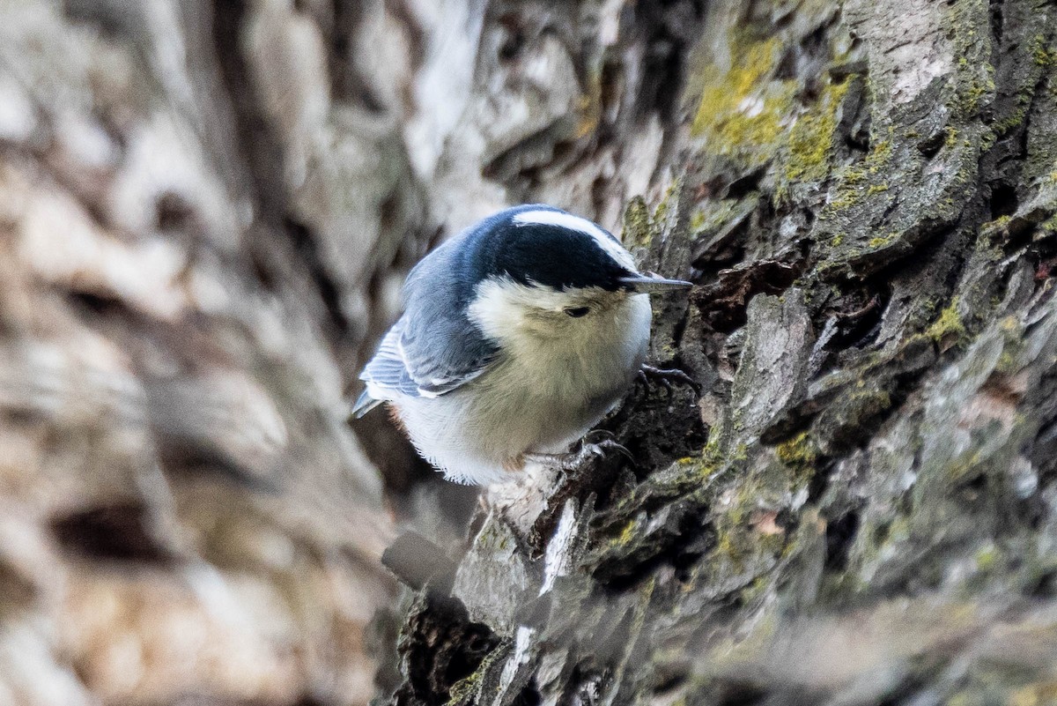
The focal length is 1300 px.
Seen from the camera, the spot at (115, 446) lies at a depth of 408 millimeters.
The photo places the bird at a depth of 299 millimeters.
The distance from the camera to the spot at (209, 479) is 416 millimeters.
